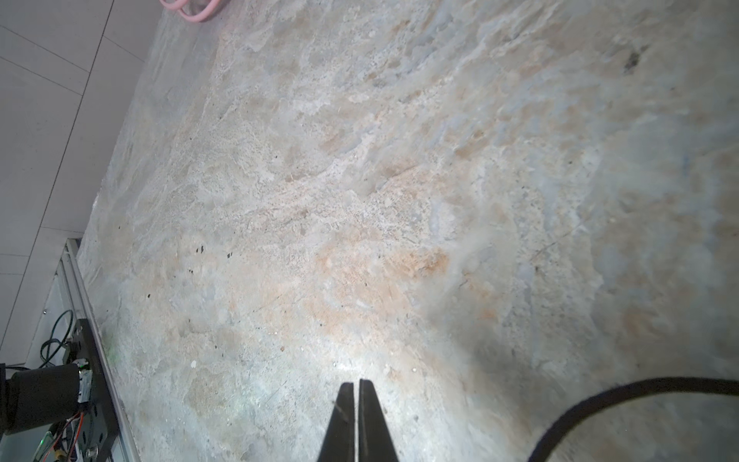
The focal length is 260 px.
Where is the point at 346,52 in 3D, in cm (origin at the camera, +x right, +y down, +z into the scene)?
(-0.8, -13.9, 19.6)

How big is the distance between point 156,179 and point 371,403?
395mm

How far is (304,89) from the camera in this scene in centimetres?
21.5

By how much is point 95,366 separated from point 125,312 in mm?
83

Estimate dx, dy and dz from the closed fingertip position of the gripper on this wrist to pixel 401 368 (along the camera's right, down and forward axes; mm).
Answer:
(26, 11, 49)

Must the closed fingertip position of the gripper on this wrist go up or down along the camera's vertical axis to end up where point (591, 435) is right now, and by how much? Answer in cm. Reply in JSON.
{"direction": "down", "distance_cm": 1.8}

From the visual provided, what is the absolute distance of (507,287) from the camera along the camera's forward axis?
123 mm

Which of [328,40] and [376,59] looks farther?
[328,40]

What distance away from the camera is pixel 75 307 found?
42.9 cm

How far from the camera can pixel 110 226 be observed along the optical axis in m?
0.405

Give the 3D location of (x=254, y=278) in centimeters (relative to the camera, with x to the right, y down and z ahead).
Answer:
(-8.4, 2.3, 21.6)

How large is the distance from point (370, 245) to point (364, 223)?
14mm

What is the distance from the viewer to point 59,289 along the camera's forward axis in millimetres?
490

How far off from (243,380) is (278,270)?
87 mm

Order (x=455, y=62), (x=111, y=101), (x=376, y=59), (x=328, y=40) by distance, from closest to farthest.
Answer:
(x=455, y=62)
(x=376, y=59)
(x=328, y=40)
(x=111, y=101)

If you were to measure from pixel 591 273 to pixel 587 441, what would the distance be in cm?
6.2

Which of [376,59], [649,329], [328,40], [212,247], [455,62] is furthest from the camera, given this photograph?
[212,247]

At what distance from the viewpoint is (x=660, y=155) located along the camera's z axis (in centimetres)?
10.2

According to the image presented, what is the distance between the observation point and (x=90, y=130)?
459 mm

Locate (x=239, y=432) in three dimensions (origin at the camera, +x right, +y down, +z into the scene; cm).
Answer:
(-9.1, 13.3, 20.2)

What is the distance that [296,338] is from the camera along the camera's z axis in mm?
185

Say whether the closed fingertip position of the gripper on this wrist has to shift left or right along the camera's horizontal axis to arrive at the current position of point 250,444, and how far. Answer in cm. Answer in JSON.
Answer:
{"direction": "left", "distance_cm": 7.8}

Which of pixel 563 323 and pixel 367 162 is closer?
pixel 563 323

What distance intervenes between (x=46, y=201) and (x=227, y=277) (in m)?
0.503

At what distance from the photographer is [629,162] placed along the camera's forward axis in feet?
0.350

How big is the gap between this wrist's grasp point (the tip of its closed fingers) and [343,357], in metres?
0.071
